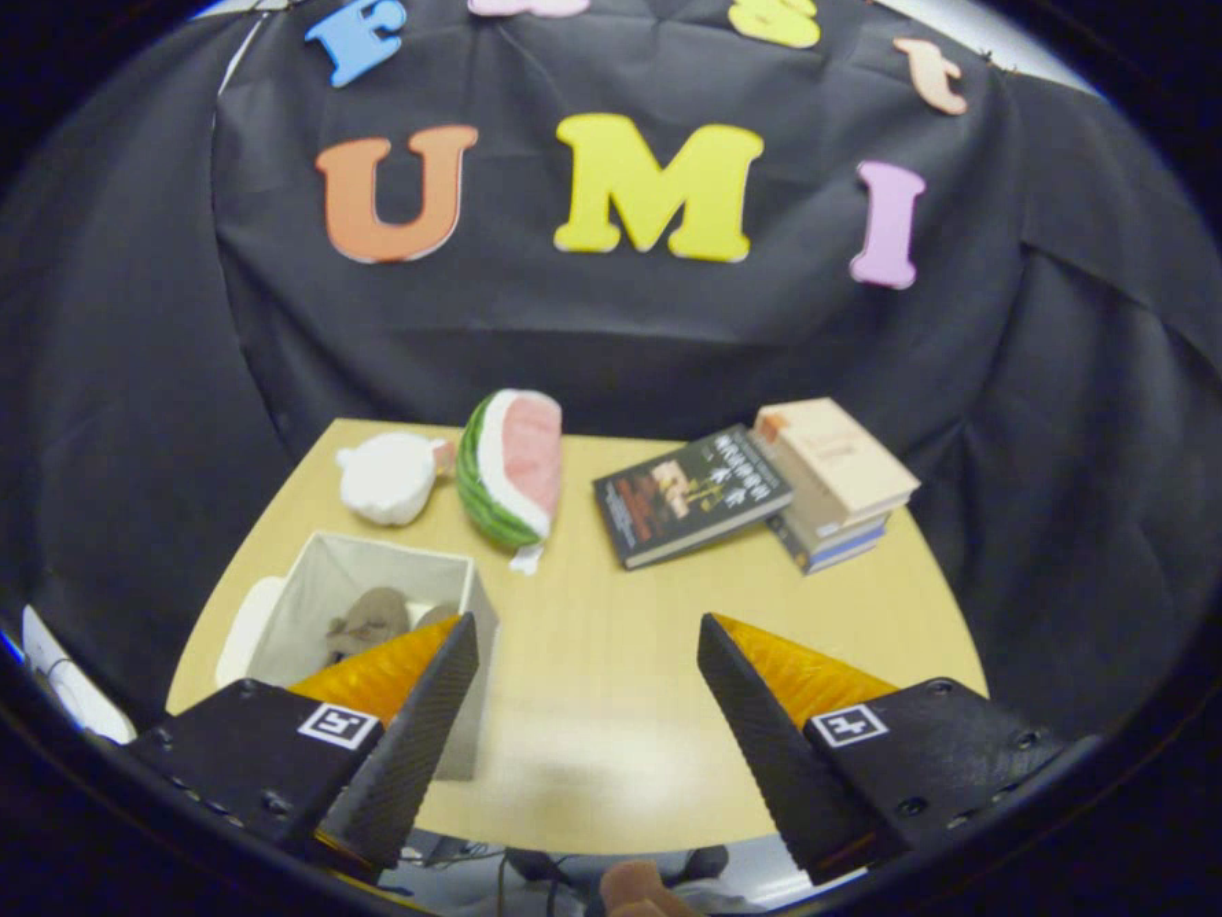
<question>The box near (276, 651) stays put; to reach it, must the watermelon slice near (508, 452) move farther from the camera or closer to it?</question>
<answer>Closer.</answer>
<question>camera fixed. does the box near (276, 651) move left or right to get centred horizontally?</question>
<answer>Right.</answer>
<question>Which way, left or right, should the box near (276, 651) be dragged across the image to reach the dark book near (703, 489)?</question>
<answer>Right.</answer>
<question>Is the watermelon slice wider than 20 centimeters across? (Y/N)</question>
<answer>N.</answer>
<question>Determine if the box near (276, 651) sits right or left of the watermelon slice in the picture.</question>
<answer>Left.</answer>
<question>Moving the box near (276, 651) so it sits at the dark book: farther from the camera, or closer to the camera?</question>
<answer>Farther.</answer>
